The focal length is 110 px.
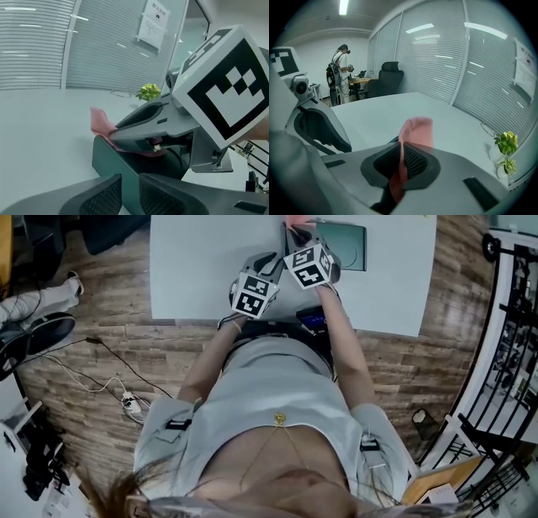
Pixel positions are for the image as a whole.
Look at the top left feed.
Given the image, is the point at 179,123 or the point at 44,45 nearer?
the point at 179,123

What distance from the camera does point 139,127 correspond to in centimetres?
13.4

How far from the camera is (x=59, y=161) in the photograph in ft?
0.557

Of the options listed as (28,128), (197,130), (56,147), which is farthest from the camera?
(28,128)

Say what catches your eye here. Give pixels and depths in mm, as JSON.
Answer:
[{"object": "dark green box", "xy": [116, 158], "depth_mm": 134}]

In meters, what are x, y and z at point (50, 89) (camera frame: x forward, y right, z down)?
(0.583, -0.518, -0.124)

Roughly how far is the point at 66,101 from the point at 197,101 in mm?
522

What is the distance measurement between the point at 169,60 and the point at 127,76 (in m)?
0.607

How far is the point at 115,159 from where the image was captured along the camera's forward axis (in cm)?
13.3

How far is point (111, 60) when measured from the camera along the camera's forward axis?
82.6 centimetres

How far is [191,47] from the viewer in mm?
1567

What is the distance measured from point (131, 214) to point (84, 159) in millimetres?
137

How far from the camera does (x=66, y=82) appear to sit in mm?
680

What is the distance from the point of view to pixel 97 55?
0.743 m

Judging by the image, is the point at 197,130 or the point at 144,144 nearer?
the point at 197,130

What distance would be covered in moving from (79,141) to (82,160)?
0.217ft

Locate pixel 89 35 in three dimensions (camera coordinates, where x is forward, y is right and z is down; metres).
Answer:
(0.655, -0.299, -0.498)

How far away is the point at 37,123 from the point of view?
0.254 m
